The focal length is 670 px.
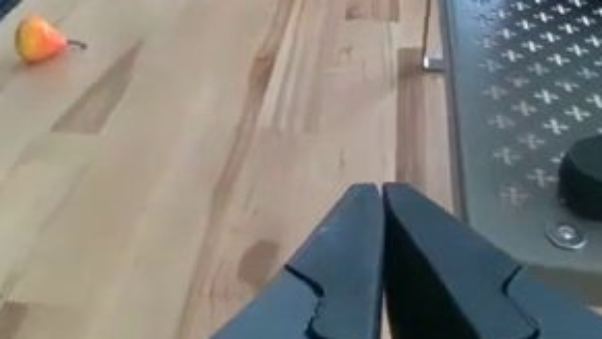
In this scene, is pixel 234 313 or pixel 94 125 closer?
pixel 234 313

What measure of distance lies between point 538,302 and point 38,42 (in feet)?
1.524

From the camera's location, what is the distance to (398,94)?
17.53 inches

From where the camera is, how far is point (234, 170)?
0.386m

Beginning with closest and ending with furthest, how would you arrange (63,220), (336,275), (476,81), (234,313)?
(336,275)
(476,81)
(234,313)
(63,220)

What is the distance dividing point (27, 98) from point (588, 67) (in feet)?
1.162

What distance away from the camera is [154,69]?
469 mm

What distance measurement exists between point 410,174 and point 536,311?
0.319m

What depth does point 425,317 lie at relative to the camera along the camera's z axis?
0.262ft

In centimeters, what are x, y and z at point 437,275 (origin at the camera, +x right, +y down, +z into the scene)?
(1.5, 1.1, 7.4)

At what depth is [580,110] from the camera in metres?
0.197

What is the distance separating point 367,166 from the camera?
0.387 m

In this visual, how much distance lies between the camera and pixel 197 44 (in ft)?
1.622

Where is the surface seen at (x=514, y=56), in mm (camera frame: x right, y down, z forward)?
(72, -38, 222)

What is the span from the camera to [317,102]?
43.7cm

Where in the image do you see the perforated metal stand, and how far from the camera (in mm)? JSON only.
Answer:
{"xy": [540, 52], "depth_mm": 223}

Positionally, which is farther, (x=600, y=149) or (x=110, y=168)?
(x=110, y=168)

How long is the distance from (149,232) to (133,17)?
0.244 metres
